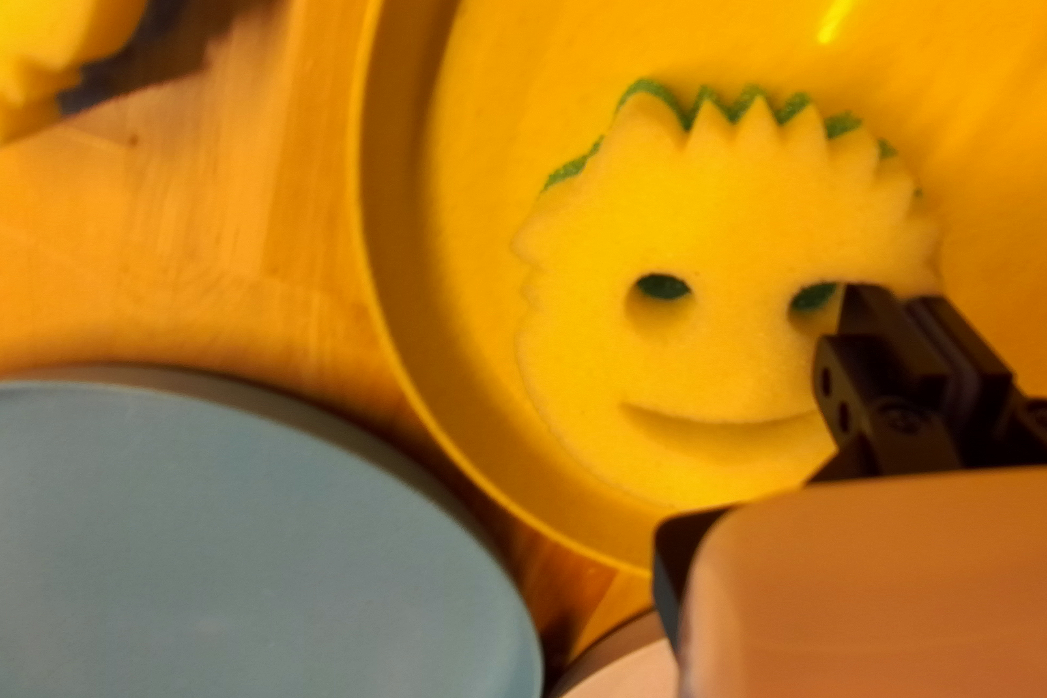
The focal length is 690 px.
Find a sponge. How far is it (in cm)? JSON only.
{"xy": [726, 216], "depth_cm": 14.3}
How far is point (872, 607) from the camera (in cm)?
6.6
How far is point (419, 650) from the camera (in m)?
0.275
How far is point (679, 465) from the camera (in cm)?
17.0
